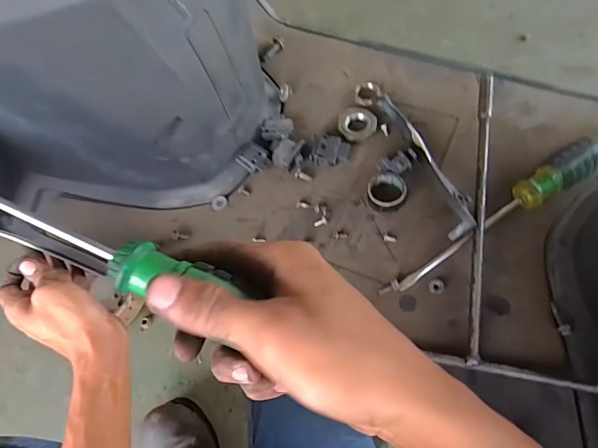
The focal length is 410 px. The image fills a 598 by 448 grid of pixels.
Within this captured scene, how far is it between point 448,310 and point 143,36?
34.6 centimetres

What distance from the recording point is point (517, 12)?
1167 mm

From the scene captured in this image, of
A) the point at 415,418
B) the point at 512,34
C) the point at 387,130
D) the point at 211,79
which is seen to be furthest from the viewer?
the point at 512,34

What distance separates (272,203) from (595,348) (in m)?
0.329

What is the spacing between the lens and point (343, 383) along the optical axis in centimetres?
17.3

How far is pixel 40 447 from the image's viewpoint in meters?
0.402

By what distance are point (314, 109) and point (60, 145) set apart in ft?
0.941

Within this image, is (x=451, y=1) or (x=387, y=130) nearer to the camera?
(x=387, y=130)

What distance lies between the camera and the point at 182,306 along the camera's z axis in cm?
19.0

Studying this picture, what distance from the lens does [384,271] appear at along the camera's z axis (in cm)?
40.2

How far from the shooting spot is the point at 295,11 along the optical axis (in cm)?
121.6

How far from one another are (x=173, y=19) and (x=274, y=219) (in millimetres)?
212

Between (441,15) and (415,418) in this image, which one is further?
(441,15)

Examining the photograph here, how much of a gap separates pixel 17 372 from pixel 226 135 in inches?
29.76

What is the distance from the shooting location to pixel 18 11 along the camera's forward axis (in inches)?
9.14

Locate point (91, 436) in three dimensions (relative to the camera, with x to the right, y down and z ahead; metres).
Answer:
(-0.164, 0.168, 0.323)

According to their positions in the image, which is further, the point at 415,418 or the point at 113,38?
the point at 113,38

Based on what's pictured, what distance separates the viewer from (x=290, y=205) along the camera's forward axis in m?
0.450

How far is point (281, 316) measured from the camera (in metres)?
0.179

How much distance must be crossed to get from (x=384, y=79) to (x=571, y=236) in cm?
27.4

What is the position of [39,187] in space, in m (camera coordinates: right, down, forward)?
(-0.253, -0.036, 0.399)

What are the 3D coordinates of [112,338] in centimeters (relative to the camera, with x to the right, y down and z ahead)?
(-16.7, 10.2, 36.6)

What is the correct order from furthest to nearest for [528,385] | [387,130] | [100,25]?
1. [387,130]
2. [528,385]
3. [100,25]
